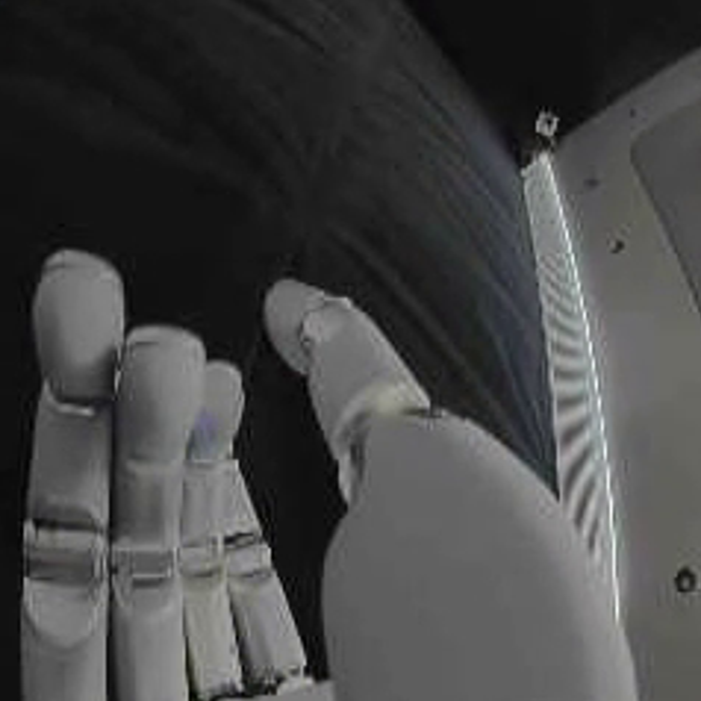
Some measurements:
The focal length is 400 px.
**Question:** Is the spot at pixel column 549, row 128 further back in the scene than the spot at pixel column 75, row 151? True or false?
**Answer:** true

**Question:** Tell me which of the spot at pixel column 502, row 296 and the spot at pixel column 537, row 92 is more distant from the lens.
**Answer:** spot at pixel column 537, row 92

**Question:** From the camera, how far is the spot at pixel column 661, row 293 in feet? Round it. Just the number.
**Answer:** 5

